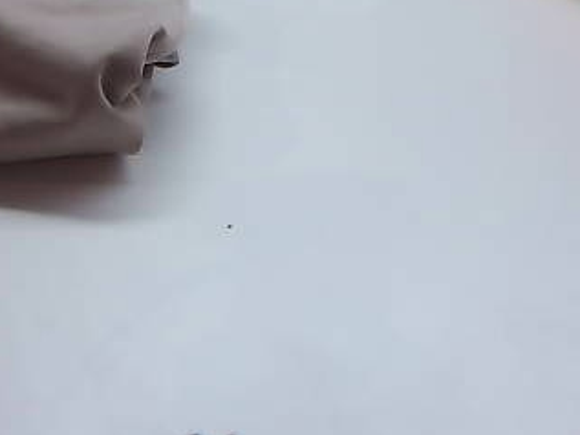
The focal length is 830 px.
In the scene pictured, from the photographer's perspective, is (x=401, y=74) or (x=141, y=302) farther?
(x=401, y=74)

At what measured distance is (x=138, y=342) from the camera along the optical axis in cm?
27.9

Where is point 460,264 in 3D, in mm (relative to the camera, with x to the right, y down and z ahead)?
(66, 18, 325)

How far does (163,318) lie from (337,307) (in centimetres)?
6.1

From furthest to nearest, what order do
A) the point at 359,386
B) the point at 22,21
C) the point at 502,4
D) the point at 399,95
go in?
1. the point at 502,4
2. the point at 399,95
3. the point at 22,21
4. the point at 359,386

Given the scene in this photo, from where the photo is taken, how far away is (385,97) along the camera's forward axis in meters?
0.412

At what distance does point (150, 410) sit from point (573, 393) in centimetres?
13.8

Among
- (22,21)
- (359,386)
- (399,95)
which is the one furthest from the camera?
(399,95)

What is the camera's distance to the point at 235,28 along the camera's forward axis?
450mm

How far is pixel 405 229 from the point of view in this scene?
1.108 feet

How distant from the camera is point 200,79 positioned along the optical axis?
1.327ft

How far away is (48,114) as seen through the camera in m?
0.313

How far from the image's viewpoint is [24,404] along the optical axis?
25.6 cm

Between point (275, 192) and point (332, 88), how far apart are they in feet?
0.297

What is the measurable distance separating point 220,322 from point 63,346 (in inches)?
2.05

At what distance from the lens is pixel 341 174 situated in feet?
1.179

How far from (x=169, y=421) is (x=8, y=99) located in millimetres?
143

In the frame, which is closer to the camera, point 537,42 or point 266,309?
point 266,309

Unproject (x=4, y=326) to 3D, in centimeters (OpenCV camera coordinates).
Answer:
(-9.3, 3.5, 27.7)

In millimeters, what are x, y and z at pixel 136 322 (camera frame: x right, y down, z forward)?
(-52, 35, 285)

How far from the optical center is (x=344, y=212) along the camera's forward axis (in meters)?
0.340

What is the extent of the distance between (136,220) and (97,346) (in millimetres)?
62

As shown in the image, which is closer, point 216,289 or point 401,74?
point 216,289
